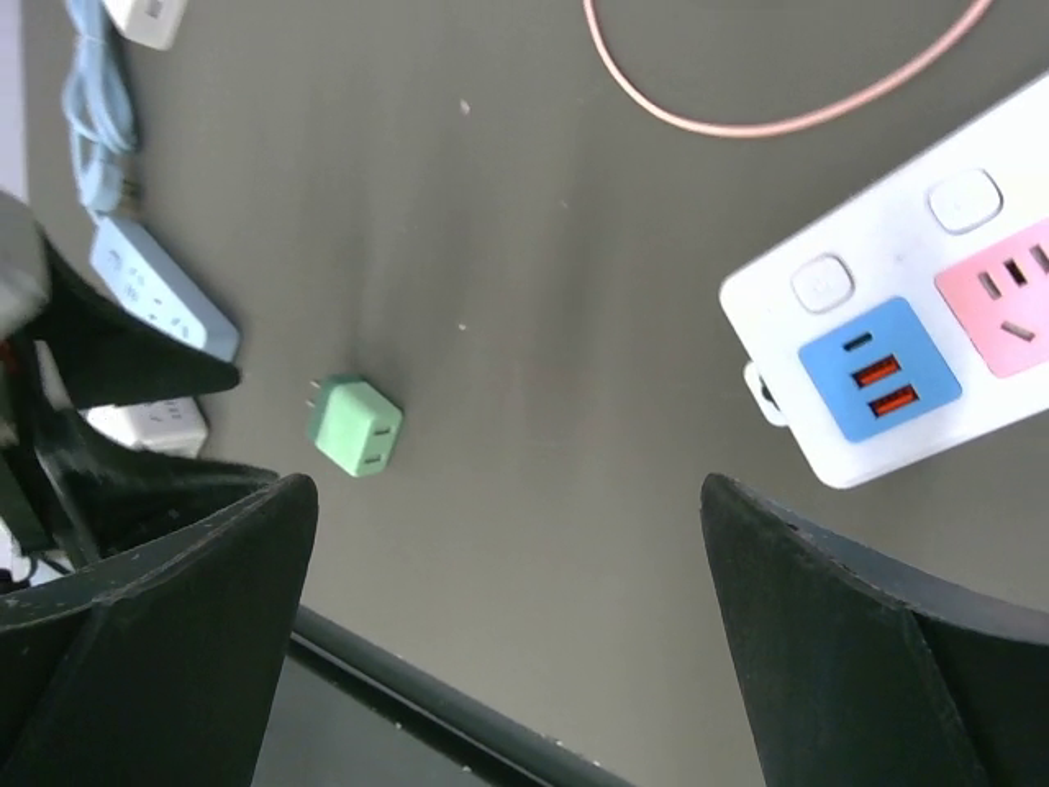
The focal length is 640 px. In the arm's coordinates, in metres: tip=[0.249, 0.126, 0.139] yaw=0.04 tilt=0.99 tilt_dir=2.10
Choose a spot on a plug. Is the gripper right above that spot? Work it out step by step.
Plug: pixel (354, 425)
Where the gripper would land: (703, 439)
Error right in the image ~ -0.178 m
Error up in the image ~ -0.002 m
Image right, in the arm's axes = (cos(yaw), sin(yaw)) = (cos(0.04), sin(0.04)) = (0.999, 0.040)
Image up, in the arm's axes = (-sin(yaw), cos(yaw)) = (-0.040, 0.999)
Move = error right * image right + error up * image up = -0.178 * (0.999, 0.040) + (-0.002) * (-0.040, 0.999) = (-0.178, -0.009) m
Goal = tip + move = (0.249, 0.126) + (-0.178, -0.009) = (0.071, 0.117) m
Length of the move = sqrt((-0.178)**2 + (-0.009)**2) = 0.178 m
Lined up (within 0.02 m)? 0.178 >= 0.02, so no
